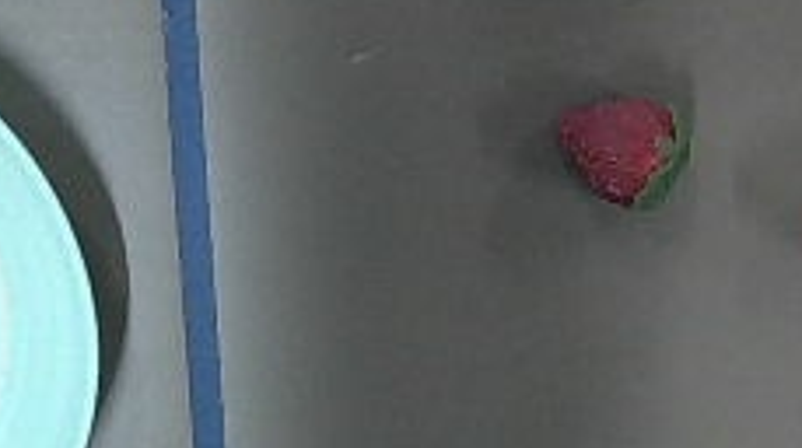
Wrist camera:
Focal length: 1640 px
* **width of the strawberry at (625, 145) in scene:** 3.2 cm.
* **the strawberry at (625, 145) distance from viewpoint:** 44.5 cm.
